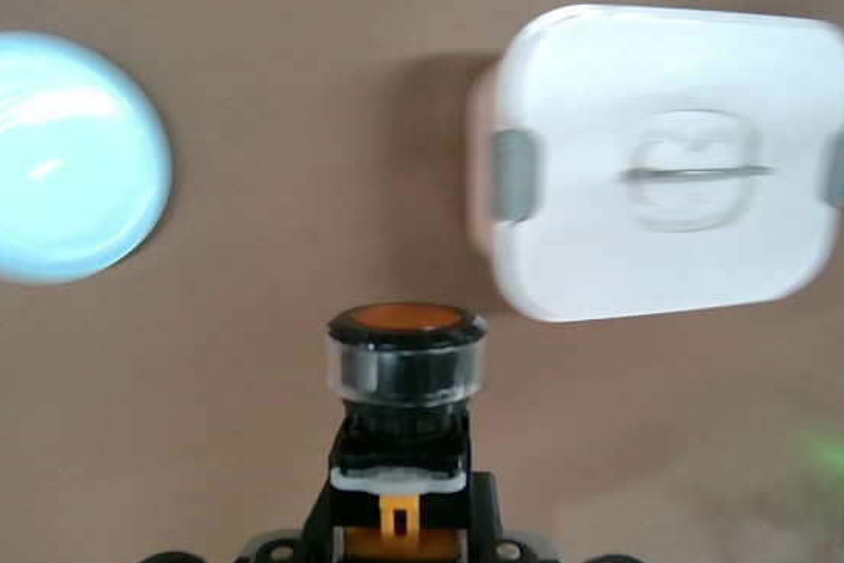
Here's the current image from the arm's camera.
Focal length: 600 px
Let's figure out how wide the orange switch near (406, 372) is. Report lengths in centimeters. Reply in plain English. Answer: Just about 3.3 centimetres.
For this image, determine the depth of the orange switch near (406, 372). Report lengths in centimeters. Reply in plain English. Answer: Its depth is about 12.0 centimetres.
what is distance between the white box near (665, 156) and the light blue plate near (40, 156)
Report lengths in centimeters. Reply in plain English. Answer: Approximately 50.0 centimetres.
